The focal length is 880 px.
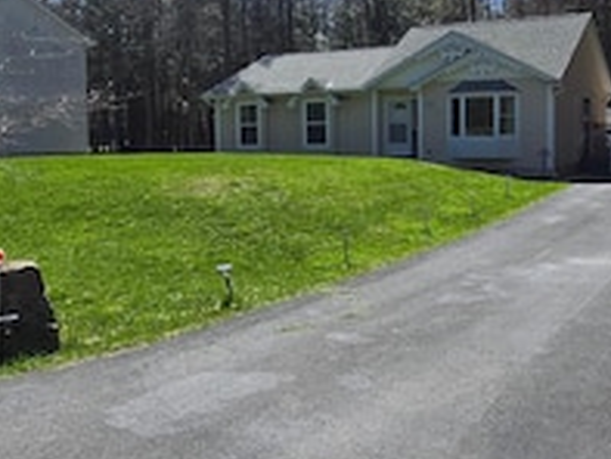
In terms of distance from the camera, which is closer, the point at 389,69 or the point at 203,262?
the point at 203,262

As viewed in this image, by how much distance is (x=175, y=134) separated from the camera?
43202mm

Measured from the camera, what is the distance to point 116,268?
11944 mm

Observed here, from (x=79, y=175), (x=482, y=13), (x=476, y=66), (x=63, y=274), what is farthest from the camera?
(x=482, y=13)

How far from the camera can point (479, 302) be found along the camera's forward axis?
9.41m

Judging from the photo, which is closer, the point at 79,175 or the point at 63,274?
the point at 63,274

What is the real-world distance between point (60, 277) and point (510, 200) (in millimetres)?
10121

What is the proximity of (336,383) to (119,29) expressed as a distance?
3722 centimetres

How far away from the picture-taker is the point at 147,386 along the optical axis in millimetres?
6824

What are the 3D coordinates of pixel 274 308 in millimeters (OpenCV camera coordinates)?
(-325, 832, 9503)

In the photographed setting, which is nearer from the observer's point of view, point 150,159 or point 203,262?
point 203,262

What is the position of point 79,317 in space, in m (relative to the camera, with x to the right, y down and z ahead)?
(-2.41, 0.92, 9.53)

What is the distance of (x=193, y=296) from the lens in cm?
1034

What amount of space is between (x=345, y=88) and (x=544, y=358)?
2218 cm

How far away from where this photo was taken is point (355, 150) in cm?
2940

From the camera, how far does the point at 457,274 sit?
1101 centimetres

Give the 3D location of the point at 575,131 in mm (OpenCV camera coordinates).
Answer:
(8476, -3086, 27098)

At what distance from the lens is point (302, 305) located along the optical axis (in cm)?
959

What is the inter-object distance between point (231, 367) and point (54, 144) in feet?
84.0

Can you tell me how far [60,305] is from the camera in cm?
1011

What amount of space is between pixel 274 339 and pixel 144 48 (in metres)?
35.2

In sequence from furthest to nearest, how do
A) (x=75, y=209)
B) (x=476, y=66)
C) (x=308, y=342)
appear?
(x=476, y=66) > (x=75, y=209) > (x=308, y=342)

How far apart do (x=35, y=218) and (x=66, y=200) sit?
4.55 feet
